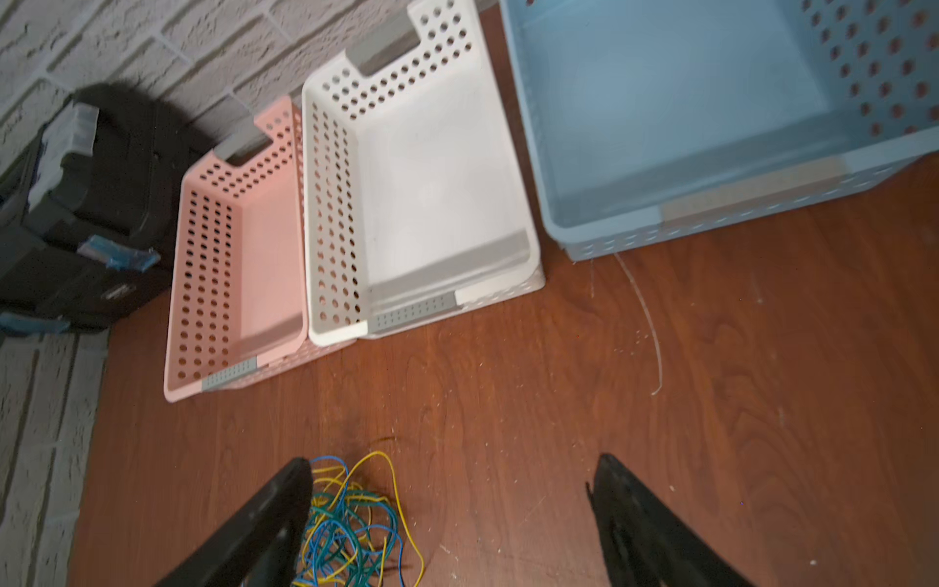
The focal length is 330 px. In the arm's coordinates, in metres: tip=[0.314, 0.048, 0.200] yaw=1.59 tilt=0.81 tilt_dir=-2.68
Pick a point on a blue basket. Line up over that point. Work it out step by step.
Blue basket: pixel (705, 115)
Spot straight below the gripper: (552, 413)
Offset right in the image: about 0.133 m
Offset up in the image: about 0.213 m
Image right, in the arm's axes = (cos(yaw), sin(yaw)) = (cos(1.59), sin(1.59)) = (-0.019, 1.000)
Image up, in the arm's axes = (-sin(yaw), cos(yaw)) = (-1.000, -0.019)
Move = offset right * image right + offset up * image up = 0.133 * (-0.019, 1.000) + 0.213 * (-1.000, -0.019) = (-0.216, 0.129) m
Target = tip + move = (0.314, 0.048) + (-0.216, 0.129) = (0.098, 0.177) m
Distance to move = sqrt((-0.216)^2 + 0.129^2) = 0.252 m
Lined up already (within 0.02 m)? 0.252 >= 0.02, so no
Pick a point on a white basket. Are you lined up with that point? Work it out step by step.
White basket: pixel (422, 241)
Spot straight below the gripper: (552, 413)
Offset right in the image: about -0.122 m
Offset up in the image: about 0.155 m
Image right, in the arm's axes = (cos(yaw), sin(yaw)) = (cos(1.59), sin(1.59)) = (-0.019, 1.000)
Image up, in the arm's axes = (-sin(yaw), cos(yaw)) = (-1.000, -0.019)
Move = offset right * image right + offset up * image up = -0.122 * (-0.019, 1.000) + 0.155 * (-1.000, -0.019) = (-0.153, -0.125) m
Target = tip + move = (0.314, 0.048) + (-0.153, -0.125) = (0.161, -0.077) m
Distance to move = sqrt((-0.153)^2 + (-0.125)^2) = 0.198 m
Lined up (within 0.02 m)? 0.198 >= 0.02, so no
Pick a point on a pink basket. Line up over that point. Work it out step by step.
Pink basket: pixel (239, 321)
Spot straight below the gripper: (552, 413)
Offset right in the image: about -0.397 m
Offset up in the image: about 0.093 m
Image right, in the arm's axes = (cos(yaw), sin(yaw)) = (cos(1.59), sin(1.59)) = (-0.019, 1.000)
Image up, in the arm's axes = (-sin(yaw), cos(yaw)) = (-1.000, -0.019)
Move = offset right * image right + offset up * image up = -0.397 * (-0.019, 1.000) + 0.093 * (-1.000, -0.019) = (-0.085, -0.399) m
Target = tip + move = (0.314, 0.048) + (-0.085, -0.399) = (0.229, -0.351) m
Distance to move = sqrt((-0.085)^2 + (-0.399)^2) = 0.408 m
Lined up already (within 0.02 m)? 0.408 >= 0.02, so no
